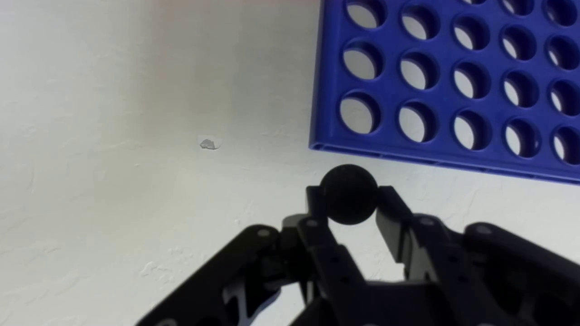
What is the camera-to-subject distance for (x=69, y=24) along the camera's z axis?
26.8 cm

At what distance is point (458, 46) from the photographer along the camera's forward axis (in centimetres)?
19.4

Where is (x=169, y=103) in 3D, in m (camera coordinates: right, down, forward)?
(-0.102, -0.051, 0.275)

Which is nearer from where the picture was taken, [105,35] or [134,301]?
[134,301]

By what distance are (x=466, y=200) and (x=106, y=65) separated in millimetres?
357

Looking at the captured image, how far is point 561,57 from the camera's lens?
216 mm

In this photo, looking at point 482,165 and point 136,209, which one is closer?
point 482,165

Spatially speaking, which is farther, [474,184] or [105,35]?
[474,184]

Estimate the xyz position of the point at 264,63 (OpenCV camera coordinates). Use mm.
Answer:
(-24, -91, 300)

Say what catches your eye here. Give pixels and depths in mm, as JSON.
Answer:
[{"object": "black disk", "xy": [349, 194], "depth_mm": 166}]

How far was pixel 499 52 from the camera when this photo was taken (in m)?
0.200

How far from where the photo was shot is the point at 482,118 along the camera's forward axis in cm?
19.1

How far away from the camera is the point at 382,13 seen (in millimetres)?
191

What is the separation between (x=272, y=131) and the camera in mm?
294

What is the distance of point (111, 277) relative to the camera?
24.8cm

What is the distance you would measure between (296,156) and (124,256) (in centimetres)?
15.8

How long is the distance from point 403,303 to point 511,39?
0.673ft

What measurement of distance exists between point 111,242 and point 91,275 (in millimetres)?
27
